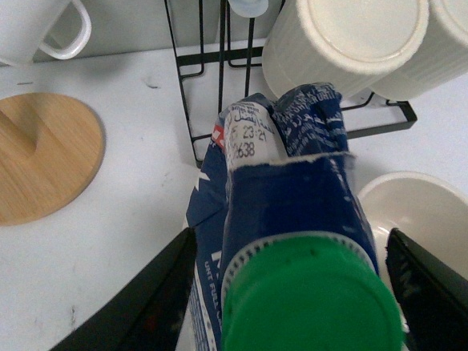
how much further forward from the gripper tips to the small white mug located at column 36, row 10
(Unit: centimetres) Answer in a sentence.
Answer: For the fingertips to be even with the small white mug located at column 36, row 10, the arm must advance 12.6 cm.
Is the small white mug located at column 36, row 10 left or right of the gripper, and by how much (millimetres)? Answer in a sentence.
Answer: The lateral shift required before the jaws line up with the small white mug located at column 36, row 10 is 136 mm to the left.
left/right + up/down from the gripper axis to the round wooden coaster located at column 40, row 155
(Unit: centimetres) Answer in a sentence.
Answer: The in-plane displacement from the gripper axis to the round wooden coaster located at column 40, row 155 amounts to 19.0 cm to the left and 5.8 cm down.
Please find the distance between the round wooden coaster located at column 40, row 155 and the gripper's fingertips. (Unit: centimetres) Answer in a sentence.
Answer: The separation between the fingertips and the round wooden coaster located at column 40, row 155 measures 25.4 cm.
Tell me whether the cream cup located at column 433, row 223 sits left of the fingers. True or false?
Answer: False
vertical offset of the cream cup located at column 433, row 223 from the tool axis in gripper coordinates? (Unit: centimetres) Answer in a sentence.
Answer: The gripper's vertical error to the cream cup located at column 433, row 223, expressed in its own frame, is 8.2 cm down.
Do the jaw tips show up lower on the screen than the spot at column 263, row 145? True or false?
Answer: True.
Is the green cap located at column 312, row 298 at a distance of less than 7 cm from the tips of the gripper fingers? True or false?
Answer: True
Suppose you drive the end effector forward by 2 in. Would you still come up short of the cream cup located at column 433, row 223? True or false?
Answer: True
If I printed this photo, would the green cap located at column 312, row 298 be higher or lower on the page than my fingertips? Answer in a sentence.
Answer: In the photo, the green cap located at column 312, row 298 appears lower than the fingertips.
